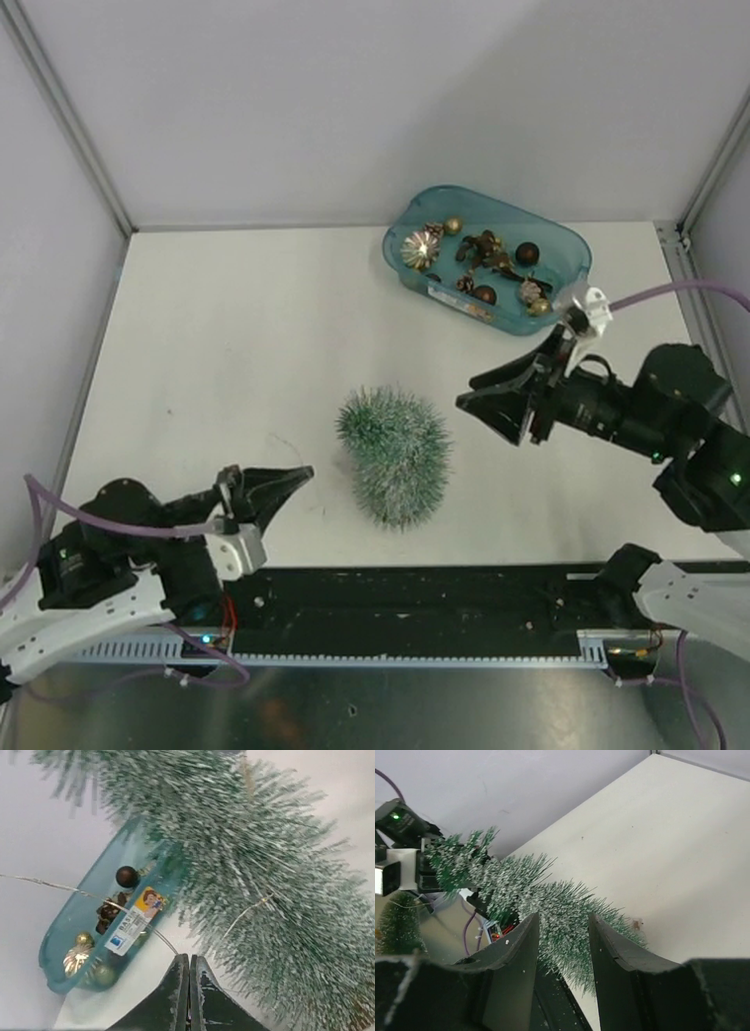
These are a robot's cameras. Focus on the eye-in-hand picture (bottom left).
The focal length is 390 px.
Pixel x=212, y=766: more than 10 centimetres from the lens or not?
yep
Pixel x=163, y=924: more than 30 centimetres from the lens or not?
yep
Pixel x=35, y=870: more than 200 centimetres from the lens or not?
nope
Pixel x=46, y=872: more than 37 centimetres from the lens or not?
yep
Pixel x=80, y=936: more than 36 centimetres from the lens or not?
yep
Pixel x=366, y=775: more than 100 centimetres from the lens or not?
nope
